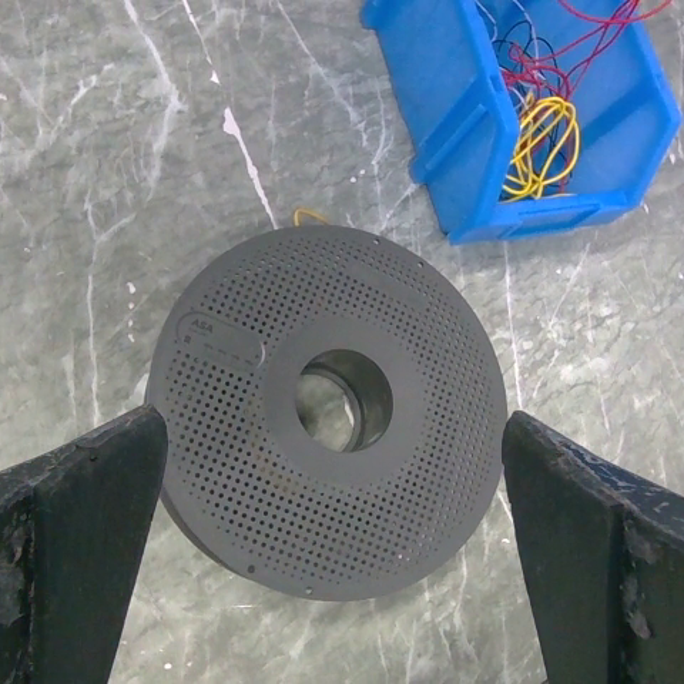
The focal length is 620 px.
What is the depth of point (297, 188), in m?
0.424
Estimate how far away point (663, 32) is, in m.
0.628
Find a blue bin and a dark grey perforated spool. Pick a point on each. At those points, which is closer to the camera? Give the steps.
Blue bin: pixel (432, 32), depth ~ 41.2 cm
Dark grey perforated spool: pixel (335, 526), depth ~ 30.5 cm
Compare the depths: 30.5 < 41.2
Closer: dark grey perforated spool
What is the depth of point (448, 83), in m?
0.406
